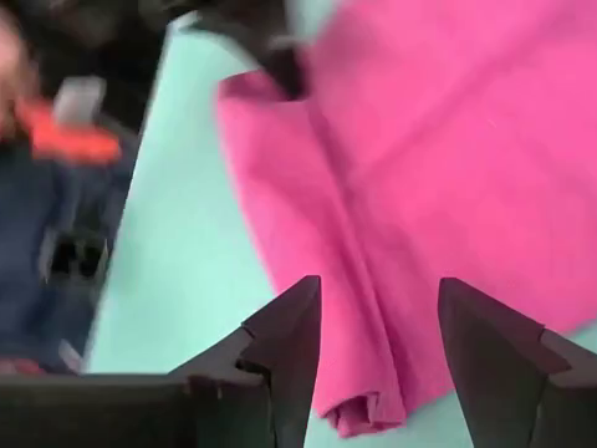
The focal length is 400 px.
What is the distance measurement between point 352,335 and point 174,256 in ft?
0.700

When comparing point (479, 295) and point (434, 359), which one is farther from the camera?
point (434, 359)

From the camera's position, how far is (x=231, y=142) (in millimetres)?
241

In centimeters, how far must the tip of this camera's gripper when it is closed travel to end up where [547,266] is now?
9.5

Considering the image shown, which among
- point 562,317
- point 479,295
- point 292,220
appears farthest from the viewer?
point 292,220

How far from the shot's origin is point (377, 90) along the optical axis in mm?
235

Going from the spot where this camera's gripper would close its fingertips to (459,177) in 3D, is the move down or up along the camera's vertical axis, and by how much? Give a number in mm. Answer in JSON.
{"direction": "up", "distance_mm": 42}

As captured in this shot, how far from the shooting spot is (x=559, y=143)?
6.56 inches

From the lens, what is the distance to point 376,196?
0.222m

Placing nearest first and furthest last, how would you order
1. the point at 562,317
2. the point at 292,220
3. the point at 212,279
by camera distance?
the point at 562,317
the point at 292,220
the point at 212,279

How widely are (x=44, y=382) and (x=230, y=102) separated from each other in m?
0.232

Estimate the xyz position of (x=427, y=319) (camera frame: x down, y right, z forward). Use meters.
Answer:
(0.045, 0.061, 0.187)

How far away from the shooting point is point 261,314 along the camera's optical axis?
0.267 feet

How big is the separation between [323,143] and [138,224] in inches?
8.93

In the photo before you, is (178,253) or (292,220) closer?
(292,220)

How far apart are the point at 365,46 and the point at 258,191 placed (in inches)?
4.47

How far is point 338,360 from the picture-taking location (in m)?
0.176

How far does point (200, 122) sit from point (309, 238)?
207 mm

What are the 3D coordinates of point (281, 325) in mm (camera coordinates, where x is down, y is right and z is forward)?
(19, -3, 75)

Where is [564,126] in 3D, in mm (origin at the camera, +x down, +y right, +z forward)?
(-43, 118, 167)

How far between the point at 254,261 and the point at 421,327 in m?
0.138

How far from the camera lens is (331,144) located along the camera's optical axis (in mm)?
247

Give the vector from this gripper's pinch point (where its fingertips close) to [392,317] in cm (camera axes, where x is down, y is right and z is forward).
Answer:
(2.8, 2.5, 9.0)

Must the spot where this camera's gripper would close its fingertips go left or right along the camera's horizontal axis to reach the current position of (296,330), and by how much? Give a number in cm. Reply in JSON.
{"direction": "left", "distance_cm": 2.2}

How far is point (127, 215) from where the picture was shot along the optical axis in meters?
0.413

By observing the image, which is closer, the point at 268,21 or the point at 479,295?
the point at 479,295

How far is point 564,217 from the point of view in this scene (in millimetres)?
158
